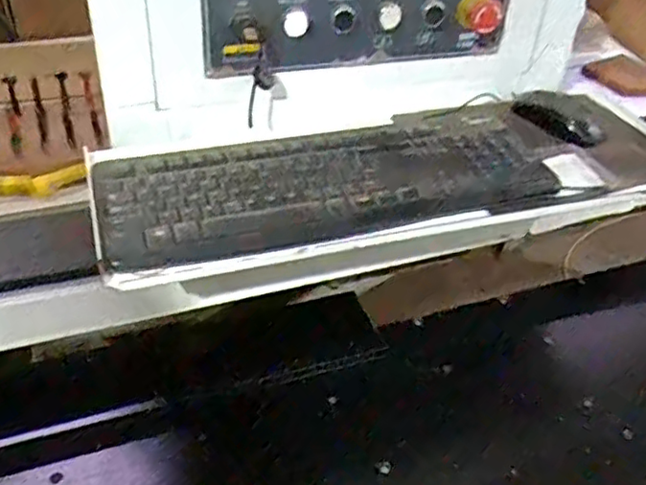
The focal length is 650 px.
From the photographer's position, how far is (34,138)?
32.37 inches

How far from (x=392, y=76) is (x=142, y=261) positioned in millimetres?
508

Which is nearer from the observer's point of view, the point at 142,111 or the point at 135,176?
the point at 135,176

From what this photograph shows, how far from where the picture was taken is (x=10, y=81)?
0.867m

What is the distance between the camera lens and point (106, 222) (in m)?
0.567

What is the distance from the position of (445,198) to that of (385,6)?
24.4cm

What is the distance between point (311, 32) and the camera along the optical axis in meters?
0.707

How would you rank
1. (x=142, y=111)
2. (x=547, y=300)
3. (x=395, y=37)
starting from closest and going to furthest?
(x=142, y=111)
(x=395, y=37)
(x=547, y=300)

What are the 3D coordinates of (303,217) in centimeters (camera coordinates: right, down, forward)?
(-1.8, -2.3, 58.4)

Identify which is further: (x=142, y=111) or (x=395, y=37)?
(x=395, y=37)

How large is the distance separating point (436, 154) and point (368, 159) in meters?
0.073

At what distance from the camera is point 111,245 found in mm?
536

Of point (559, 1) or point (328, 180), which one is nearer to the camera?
point (328, 180)

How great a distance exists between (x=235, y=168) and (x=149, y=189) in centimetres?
8.4

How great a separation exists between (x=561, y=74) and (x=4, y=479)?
80.0 cm

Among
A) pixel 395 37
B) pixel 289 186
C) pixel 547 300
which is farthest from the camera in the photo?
pixel 547 300

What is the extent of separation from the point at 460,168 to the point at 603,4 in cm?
90.7

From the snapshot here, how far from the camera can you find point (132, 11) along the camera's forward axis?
65.4 centimetres

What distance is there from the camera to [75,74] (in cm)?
88.6

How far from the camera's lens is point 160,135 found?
0.717 metres

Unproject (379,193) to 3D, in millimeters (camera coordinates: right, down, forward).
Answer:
(52, -46, 606)

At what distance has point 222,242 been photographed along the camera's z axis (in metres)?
0.559

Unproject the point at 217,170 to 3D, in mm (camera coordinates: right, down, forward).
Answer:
(-101, -69, 621)
